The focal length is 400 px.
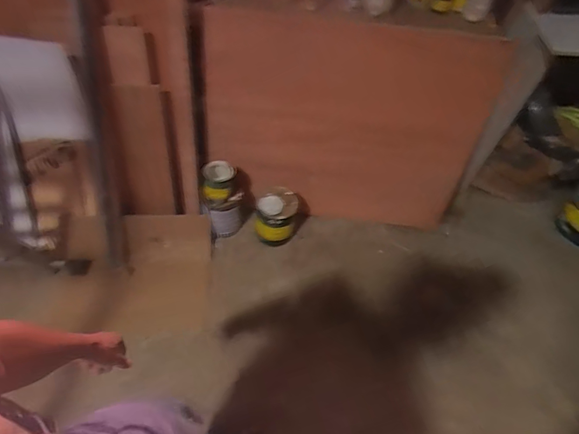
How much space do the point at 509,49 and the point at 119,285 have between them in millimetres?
1627

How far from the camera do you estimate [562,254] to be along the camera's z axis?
183.0 cm

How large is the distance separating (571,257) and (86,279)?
2.067 metres

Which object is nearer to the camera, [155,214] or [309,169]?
[155,214]

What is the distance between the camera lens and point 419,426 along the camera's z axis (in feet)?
4.276

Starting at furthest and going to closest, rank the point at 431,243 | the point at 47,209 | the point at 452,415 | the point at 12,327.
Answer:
1. the point at 431,243
2. the point at 47,209
3. the point at 452,415
4. the point at 12,327

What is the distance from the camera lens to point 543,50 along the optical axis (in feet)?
4.375

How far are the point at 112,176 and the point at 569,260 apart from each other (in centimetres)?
195.6

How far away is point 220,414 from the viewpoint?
4.260 feet

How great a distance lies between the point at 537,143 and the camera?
5.423ft

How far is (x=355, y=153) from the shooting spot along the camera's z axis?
5.509ft

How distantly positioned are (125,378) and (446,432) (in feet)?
3.492

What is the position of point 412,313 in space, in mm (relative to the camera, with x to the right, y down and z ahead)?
(484, 380, 1593)

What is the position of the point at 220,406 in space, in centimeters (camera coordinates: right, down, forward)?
(-22.8, 62.4, 131.4)

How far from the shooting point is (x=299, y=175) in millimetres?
1750

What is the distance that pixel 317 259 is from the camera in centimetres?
166.9

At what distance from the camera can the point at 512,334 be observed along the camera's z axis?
5.466 ft

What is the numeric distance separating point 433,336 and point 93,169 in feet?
4.640

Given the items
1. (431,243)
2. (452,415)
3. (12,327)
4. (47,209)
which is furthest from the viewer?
(431,243)

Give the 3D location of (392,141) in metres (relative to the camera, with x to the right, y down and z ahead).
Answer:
(0.417, -0.306, 1.638)

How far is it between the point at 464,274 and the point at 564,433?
63.7cm

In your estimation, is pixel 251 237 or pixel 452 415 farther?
pixel 251 237

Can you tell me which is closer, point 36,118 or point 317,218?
point 36,118
